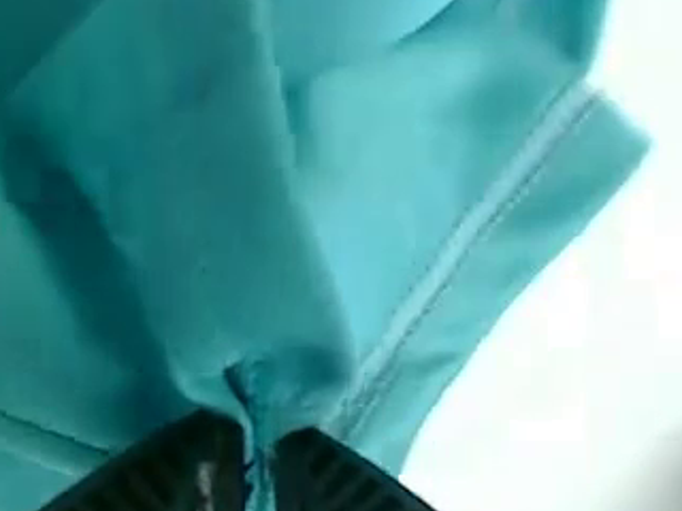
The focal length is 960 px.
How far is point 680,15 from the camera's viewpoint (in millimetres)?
182

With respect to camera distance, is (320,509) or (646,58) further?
(646,58)

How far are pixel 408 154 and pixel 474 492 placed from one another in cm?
8.1

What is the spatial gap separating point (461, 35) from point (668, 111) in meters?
0.044

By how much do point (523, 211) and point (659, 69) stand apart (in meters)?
0.037

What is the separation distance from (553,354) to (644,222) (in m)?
0.032

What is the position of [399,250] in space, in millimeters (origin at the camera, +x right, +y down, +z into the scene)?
(10, -1, 173)

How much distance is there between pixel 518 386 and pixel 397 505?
3.77 inches

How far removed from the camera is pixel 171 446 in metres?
0.121

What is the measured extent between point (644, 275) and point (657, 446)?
3.9cm

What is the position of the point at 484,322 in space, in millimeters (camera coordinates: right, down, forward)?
(28, 13, 188)

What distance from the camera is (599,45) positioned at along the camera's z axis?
0.590ft

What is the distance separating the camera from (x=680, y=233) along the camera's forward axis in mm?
194

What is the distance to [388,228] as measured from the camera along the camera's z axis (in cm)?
17.1

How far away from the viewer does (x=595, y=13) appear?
17.6 cm

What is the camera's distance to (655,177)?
0.625 ft

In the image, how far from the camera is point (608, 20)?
0.179 meters

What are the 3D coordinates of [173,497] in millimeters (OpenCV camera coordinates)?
(-20, 28, 111)

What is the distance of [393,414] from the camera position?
0.599ft
